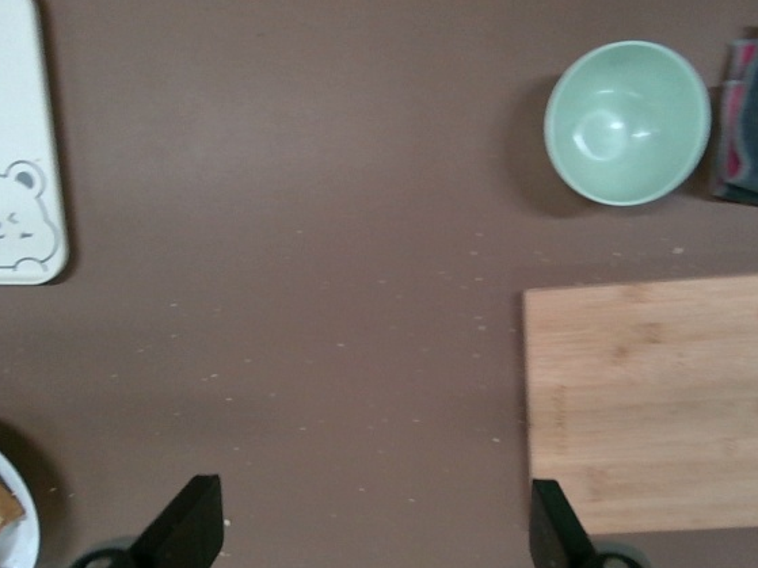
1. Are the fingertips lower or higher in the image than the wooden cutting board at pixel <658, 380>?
Lower.
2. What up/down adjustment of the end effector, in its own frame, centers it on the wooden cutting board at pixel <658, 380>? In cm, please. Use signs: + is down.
5
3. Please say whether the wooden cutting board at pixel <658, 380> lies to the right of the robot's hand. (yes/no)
Yes.
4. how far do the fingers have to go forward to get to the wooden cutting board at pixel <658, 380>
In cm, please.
30
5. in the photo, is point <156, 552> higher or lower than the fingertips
Lower.
